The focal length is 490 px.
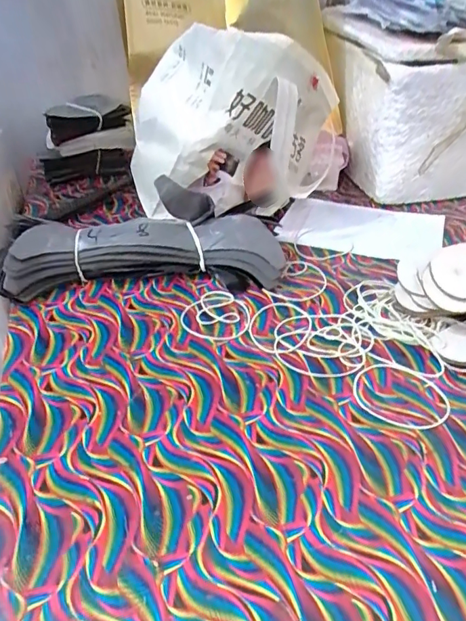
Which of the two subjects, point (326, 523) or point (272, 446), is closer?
point (326, 523)

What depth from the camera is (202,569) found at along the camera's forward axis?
12.22 inches

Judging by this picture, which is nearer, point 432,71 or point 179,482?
point 179,482

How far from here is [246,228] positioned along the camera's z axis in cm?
57.2

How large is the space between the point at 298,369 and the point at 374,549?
172mm

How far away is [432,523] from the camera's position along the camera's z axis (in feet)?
1.104

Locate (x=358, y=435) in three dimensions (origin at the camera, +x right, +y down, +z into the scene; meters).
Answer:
(0.101, 0.100, 0.395)

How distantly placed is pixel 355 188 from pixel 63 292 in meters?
0.496

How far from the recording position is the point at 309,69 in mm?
607

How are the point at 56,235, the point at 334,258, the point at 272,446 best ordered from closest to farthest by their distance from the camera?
the point at 272,446 → the point at 56,235 → the point at 334,258

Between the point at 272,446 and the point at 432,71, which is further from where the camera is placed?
the point at 432,71

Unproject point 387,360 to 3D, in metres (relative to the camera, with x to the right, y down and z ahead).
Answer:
(0.145, 0.047, 0.464)

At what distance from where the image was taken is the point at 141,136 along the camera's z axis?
71.8 centimetres

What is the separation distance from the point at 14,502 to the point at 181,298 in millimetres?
270

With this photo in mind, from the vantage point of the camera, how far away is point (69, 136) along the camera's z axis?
0.840 metres

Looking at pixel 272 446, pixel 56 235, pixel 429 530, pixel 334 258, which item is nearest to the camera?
pixel 429 530

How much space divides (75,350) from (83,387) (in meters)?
0.051

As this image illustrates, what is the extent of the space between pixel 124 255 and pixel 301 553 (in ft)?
1.210

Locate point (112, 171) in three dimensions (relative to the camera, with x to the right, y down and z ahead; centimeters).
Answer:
(-21.0, -24.3, 86.0)

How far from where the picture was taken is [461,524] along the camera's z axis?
33.7 centimetres

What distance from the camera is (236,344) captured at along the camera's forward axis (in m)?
0.485

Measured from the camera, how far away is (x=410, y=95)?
66.9 cm

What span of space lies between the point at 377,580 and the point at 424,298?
29.6 cm
